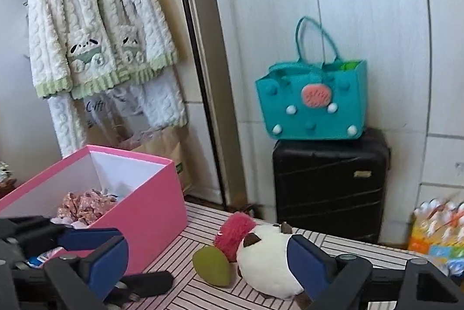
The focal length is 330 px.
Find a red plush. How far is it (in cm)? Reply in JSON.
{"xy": [232, 230], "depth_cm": 38.8}
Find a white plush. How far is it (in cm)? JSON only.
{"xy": [269, 265], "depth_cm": 31.6}
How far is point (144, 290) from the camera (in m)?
0.20
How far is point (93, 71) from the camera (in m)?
1.05
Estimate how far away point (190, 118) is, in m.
1.46
